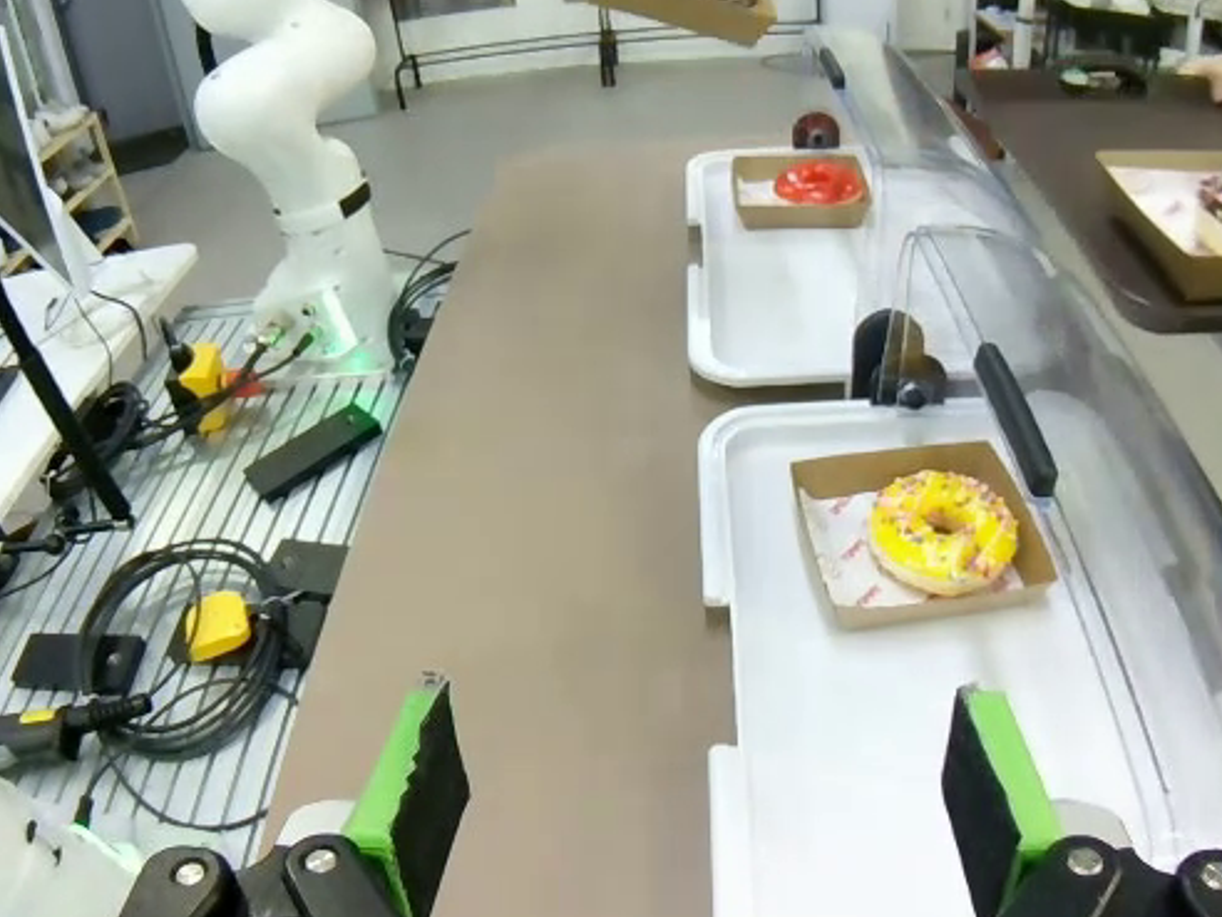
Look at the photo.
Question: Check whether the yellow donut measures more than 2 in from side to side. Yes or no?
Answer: Yes

